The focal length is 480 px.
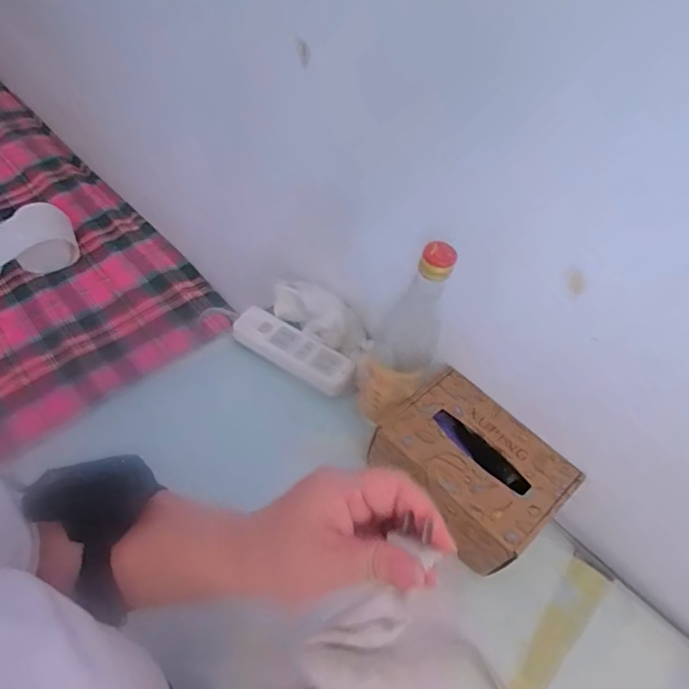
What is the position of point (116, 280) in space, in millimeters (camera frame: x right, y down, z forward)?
(-473, -130, 990)

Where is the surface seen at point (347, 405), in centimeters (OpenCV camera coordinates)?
(0.3, 8.0, 62.4)

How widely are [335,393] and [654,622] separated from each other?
0.42 m

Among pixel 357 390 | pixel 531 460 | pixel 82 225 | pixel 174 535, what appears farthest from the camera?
pixel 82 225

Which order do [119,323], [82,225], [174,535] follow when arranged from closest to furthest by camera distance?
[174,535] → [119,323] → [82,225]

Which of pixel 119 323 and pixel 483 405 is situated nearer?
pixel 483 405

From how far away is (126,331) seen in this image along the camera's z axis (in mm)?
934

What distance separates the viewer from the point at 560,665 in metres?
0.47

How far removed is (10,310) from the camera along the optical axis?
3.033 ft

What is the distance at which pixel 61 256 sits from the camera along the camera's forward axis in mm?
968

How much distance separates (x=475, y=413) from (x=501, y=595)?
0.20 metres

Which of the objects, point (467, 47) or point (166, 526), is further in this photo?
point (467, 47)

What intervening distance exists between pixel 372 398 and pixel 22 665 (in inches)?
16.17

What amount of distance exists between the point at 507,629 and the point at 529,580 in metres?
0.06

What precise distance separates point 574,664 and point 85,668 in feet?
1.54

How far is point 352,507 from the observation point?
0.827 feet

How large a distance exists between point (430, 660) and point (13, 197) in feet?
4.18

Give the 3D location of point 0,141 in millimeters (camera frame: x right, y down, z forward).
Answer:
(-861, -504, 1210)

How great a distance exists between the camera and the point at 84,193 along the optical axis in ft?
3.66

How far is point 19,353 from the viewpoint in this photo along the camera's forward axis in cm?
87.1

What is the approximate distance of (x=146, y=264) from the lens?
101.9 centimetres

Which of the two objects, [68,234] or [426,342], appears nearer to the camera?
[426,342]

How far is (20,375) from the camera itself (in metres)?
0.83
